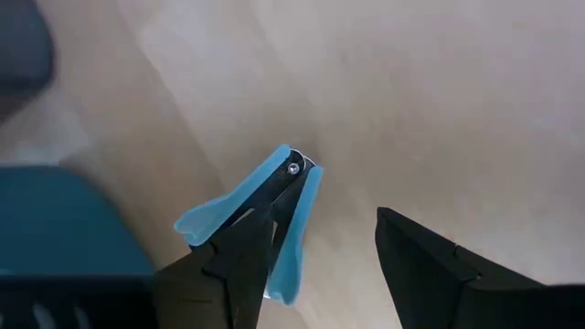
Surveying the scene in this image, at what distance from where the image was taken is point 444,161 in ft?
0.30

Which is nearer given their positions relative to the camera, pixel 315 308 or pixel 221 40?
pixel 221 40

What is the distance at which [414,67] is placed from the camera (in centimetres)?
8.7

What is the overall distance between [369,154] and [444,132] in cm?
2.3

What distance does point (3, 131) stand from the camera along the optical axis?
123 millimetres

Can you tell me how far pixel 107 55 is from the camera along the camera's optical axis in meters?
0.10

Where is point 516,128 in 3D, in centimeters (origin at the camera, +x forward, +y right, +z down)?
(8.6, 6.5, -1.1)

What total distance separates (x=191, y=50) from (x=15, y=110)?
3.22 inches

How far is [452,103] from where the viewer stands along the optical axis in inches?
3.44

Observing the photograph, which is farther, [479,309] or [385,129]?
[385,129]

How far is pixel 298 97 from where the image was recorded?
3.76 inches

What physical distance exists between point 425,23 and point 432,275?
68mm

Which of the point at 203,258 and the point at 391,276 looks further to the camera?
the point at 391,276

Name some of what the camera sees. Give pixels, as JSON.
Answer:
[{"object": "light-blue staple remover", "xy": [288, 193]}]

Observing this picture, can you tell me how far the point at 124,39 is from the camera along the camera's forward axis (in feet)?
0.33

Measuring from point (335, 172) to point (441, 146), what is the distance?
0.03 meters

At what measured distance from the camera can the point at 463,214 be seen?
96mm

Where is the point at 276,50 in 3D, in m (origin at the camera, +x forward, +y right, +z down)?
(0.093, -0.006, -0.037)
